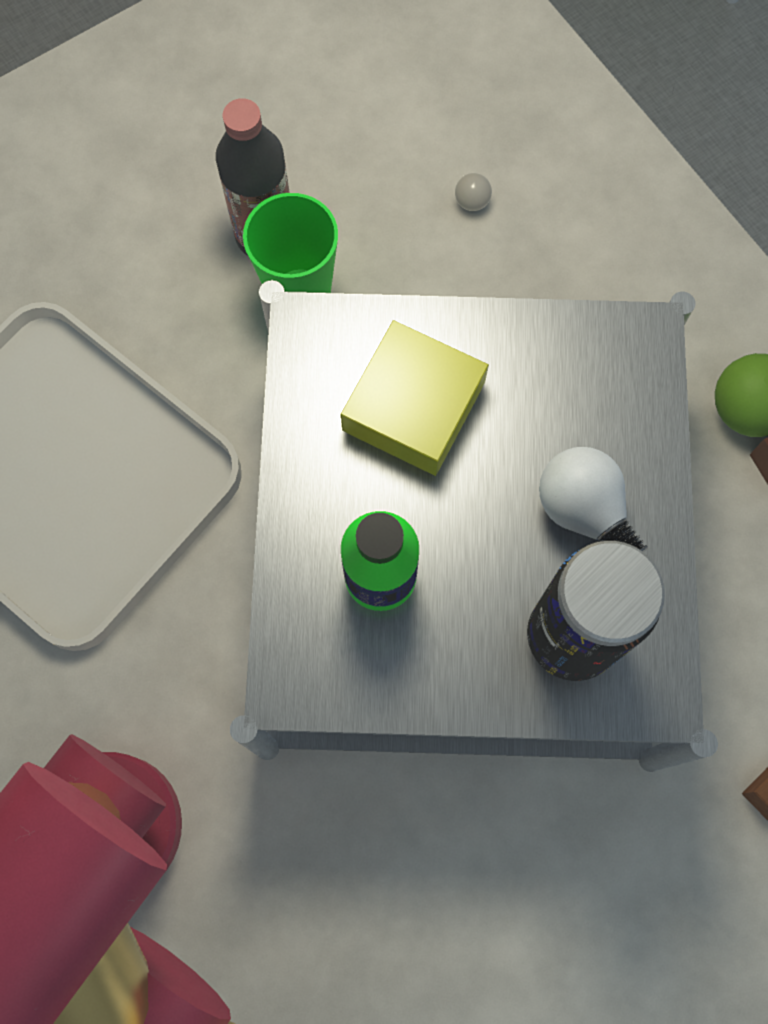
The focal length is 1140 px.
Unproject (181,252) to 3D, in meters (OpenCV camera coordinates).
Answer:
(-0.191, -0.244, 1.070)

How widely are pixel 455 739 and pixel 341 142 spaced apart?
1.902 ft

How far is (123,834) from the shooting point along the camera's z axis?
1.848ft

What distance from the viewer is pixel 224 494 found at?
98.0cm

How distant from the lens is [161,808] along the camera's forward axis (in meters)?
0.817

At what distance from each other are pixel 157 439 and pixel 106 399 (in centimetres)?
6.2

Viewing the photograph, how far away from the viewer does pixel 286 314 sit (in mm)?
870

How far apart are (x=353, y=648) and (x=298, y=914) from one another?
0.253 metres

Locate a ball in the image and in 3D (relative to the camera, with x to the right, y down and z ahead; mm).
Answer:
(473,191), at (83, -296, 1051)

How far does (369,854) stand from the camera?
0.918 metres

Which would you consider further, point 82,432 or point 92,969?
point 82,432

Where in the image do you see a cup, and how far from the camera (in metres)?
[293, 242], 1.021 metres

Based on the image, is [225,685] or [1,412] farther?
[1,412]

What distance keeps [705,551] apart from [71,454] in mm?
564

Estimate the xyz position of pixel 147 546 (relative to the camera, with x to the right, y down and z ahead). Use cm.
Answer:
(-20.5, 3.0, 98.7)

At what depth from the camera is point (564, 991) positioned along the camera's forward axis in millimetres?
889

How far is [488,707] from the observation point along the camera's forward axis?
0.786m

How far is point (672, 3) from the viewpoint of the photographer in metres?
2.220

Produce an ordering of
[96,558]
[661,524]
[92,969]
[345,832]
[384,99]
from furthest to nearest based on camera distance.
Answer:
[384,99], [96,558], [345,832], [661,524], [92,969]
